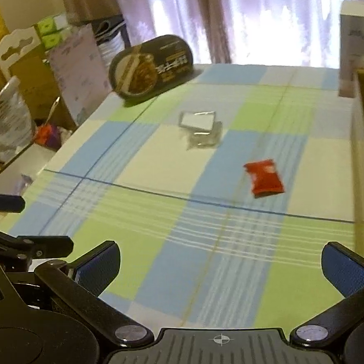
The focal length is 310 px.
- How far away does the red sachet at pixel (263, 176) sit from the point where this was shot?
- The distance from the camera to the red sachet at pixel (263, 176) is 44.4 cm.
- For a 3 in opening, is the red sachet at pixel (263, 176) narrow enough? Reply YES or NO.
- YES
